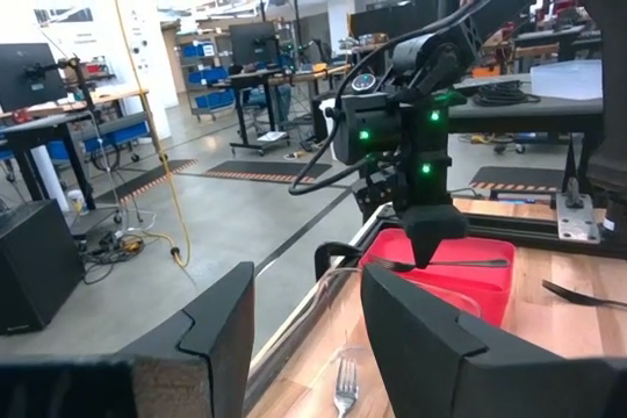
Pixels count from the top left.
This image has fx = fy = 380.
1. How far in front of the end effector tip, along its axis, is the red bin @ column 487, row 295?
27.7 centimeters.
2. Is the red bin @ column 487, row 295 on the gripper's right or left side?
Right.
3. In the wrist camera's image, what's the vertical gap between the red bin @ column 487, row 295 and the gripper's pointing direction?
18.2 centimeters down.
